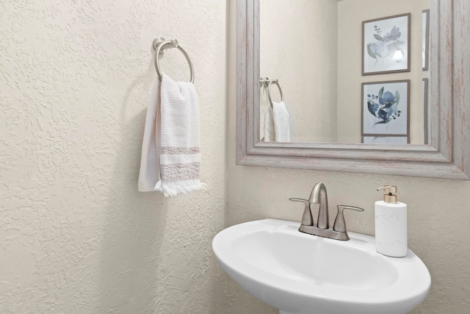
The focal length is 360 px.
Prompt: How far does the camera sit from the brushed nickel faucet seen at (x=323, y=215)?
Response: It's 107.2 centimeters away.

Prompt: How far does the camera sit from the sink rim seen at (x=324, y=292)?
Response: It's 73.6 centimeters away.

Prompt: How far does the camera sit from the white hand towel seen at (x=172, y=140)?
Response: It's 98.7 centimeters away.

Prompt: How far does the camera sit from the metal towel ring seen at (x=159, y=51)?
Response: It's 104.2 centimeters away.

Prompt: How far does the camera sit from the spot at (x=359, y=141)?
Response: It's 109.2 centimeters away.

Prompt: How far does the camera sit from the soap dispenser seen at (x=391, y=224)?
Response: It's 91.3 centimeters away.

